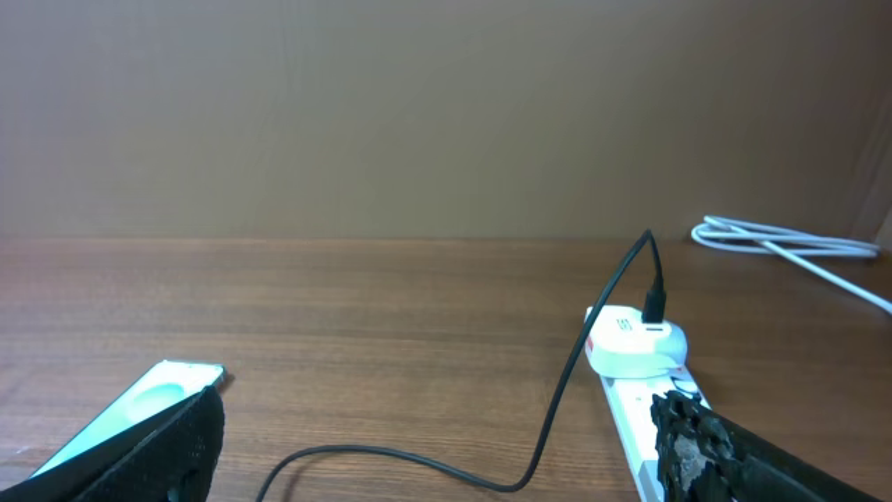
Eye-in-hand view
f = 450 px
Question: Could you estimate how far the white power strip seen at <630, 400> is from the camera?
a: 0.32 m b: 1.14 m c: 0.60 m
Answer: a

